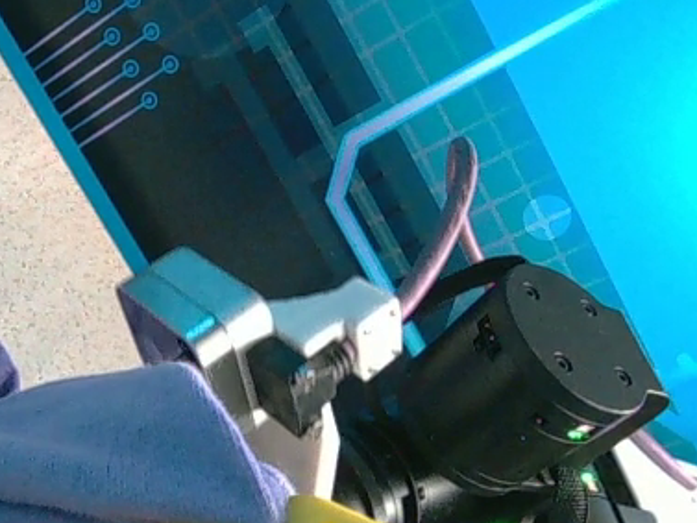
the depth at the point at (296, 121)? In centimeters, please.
Around 70.5 cm
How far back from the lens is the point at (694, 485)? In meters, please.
Around 0.380 m
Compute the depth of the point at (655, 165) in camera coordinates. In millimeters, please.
Around 674 mm
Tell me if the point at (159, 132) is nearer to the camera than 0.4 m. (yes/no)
No
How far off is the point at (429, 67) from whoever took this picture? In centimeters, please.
Around 67.5 cm
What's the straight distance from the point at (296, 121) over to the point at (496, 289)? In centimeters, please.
Around 50.2 cm
